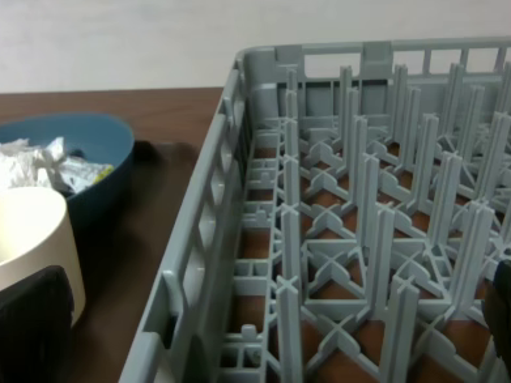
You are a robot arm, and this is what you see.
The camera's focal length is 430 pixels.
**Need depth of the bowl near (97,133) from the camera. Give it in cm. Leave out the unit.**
43.8

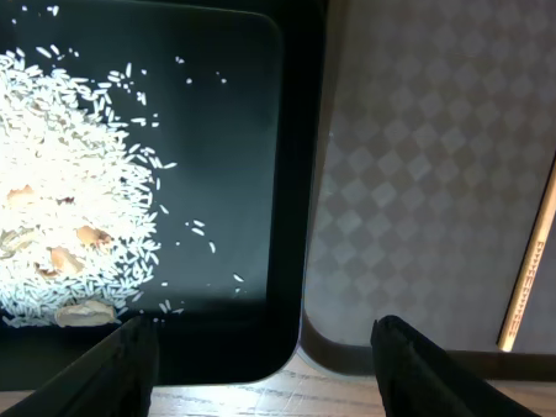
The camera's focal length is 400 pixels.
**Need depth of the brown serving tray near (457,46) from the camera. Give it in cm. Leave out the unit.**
21.6

